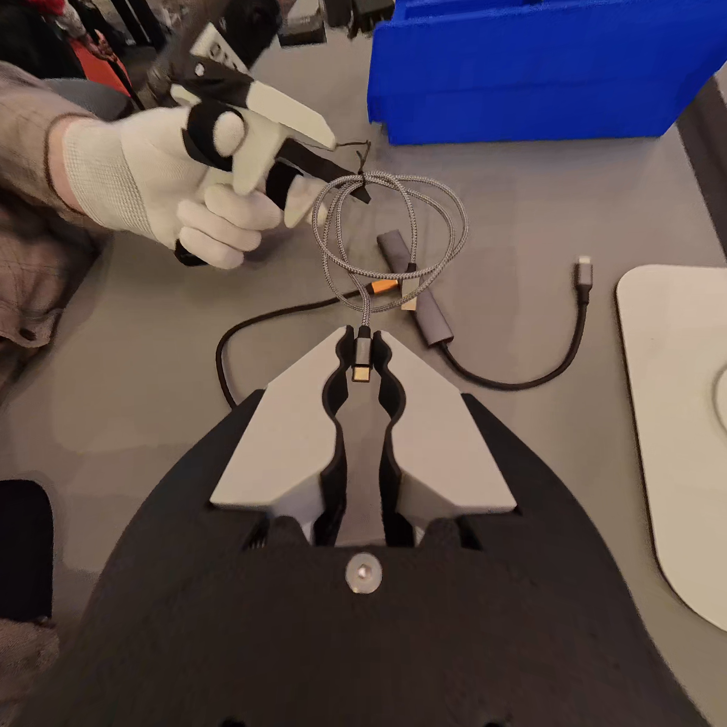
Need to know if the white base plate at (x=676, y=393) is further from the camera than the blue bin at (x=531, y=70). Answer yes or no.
no
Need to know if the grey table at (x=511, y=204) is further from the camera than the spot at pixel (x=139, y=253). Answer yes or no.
no
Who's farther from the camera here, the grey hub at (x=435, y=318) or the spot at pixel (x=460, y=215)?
My answer is the spot at pixel (x=460, y=215).
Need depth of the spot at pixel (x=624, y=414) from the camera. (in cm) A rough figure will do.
It's 20 centimetres away.
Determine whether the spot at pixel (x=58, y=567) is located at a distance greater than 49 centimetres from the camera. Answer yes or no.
no
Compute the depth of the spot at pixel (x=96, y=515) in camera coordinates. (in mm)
Around 218 millimetres.
